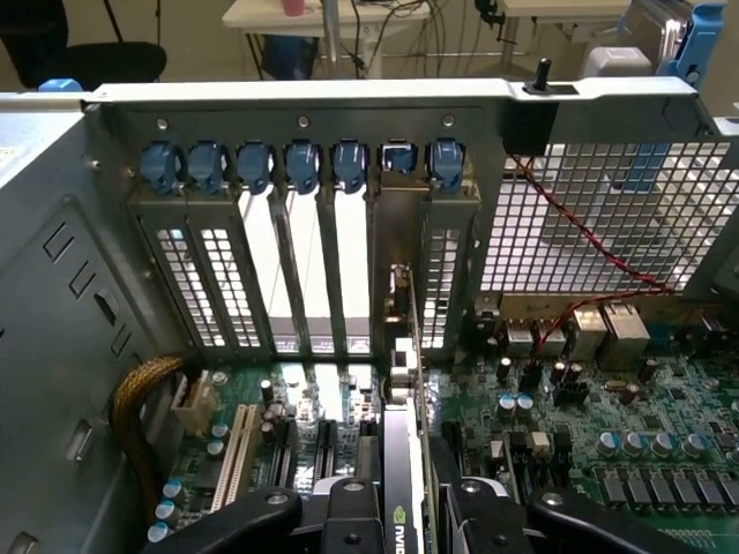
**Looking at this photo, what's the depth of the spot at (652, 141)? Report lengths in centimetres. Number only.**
18.2

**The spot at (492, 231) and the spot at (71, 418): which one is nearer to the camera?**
spot at (71, 418)

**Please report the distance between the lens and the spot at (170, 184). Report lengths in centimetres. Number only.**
19.2

